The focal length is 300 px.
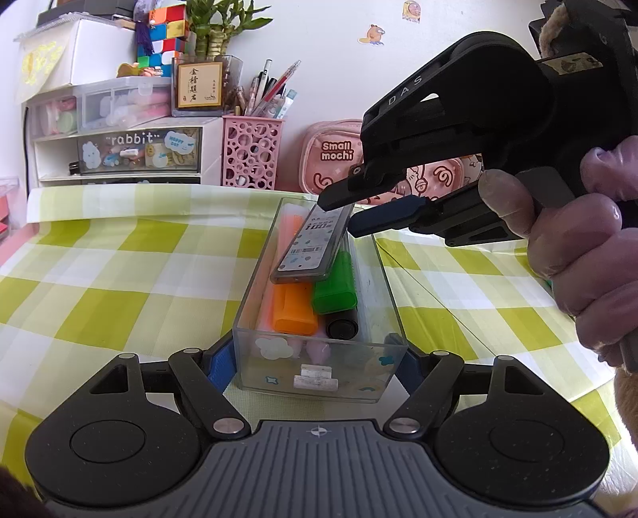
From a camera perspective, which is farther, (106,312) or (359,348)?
(106,312)

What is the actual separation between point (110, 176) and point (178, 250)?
130mm

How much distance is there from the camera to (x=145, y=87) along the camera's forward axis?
0.221 metres

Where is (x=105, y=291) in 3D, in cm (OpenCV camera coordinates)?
(-15.8, 1.7, 17.6)

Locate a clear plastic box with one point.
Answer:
[319, 366]

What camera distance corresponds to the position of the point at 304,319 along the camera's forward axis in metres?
0.150

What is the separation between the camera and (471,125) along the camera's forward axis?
99 mm

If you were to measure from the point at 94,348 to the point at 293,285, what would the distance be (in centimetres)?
12.8

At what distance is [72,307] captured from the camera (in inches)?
6.06

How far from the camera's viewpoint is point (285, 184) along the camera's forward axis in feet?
1.354

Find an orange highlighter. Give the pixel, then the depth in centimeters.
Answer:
(293, 307), 15.4 centimeters

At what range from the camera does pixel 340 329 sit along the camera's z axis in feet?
0.500

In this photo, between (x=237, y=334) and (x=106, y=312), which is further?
(x=106, y=312)

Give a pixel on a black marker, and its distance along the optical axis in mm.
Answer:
[342, 326], 152 mm

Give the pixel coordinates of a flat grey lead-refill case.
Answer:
(313, 248)

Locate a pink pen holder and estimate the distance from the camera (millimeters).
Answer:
(252, 151), 348 millimeters

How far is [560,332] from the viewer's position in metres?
0.211

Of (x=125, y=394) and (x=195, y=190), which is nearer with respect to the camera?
(x=125, y=394)

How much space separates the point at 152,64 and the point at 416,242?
40.0 cm

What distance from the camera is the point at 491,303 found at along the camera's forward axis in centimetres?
23.9

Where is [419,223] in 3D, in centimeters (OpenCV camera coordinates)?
(6.3, -2.8, 17.6)

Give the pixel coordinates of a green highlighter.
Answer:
[335, 285]
